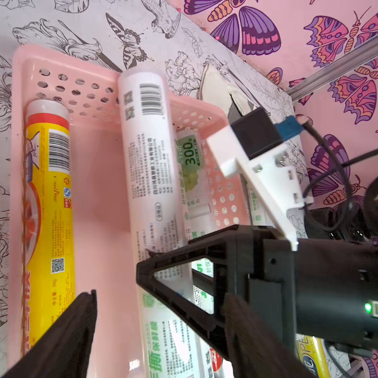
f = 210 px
The green-labelled roll seen at (191, 157): nearer than 20 in to the end effector's fingertips? Return a boolean.
true
gripper has to go left to reach the yellow roll seen at (47, 203)? Return a boolean.
true
Please give the horizontal and the vertical move that line up the jaws with the basket seen at (16, 130). Use a full sentence.
To line the gripper up with the basket seen at (16, 130), it should move 4.1 in left and 2.1 in up.
How far is the white roll seen at (150, 164) displaced sideways from the gripper fingers? Use a full sentence.
Measured left/right from the fingertips, the white roll seen at (150, 164) sits 0.4 in left.
What vertical correction in the tool frame aligns the tool tip with the white roll seen at (150, 164)? Use a full sentence.
The vertical component of the white roll seen at (150, 164)'s offset from the gripper axis, in the wrist image, is 0.9 in up.
What's the remaining forward stroke to the white roll seen at (150, 164)? Use a full sentence.
The along-axis distance from the fingertips to the white roll seen at (150, 164) works out to 4.0 in.
please estimate depth for the basket seen at (16, 130)
Use a full sentence.
From the viewpoint of this photo, the basket seen at (16, 130) is 5.9 in away.
How far in front of the tool tip does the yellow roll seen at (47, 203) sit along the tool axis, ignoring sideways offset? Use a full sentence.
The approach-axis offset between the TCP and the yellow roll seen at (47, 203) is 3.8 in.
